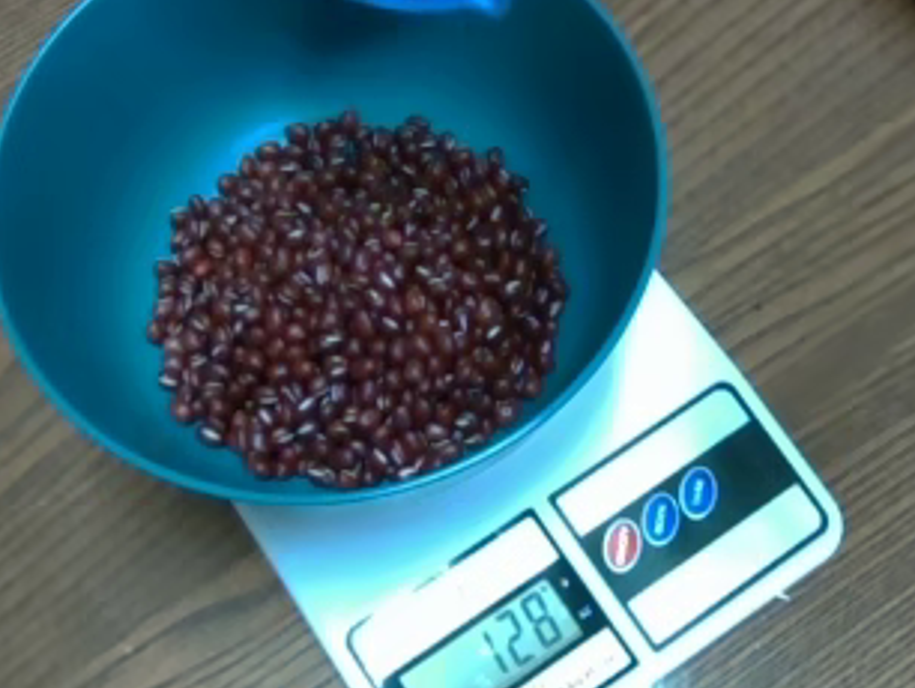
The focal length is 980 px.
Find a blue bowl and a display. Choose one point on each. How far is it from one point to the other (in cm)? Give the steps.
Blue bowl: at (207, 52), depth ≈ 28.5 cm
Display: at (524, 632), depth ≈ 28.9 cm
Offset across the image ≈ 19.5 cm
Depth offset = 28.9 - 28.5 = 0.4 cm
Straight-line distance = √(offset across the image² + depth offset²) = √(19.5² + 0.4²) = 19.5 cm
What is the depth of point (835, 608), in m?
0.304
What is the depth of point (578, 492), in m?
0.296
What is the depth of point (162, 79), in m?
0.281
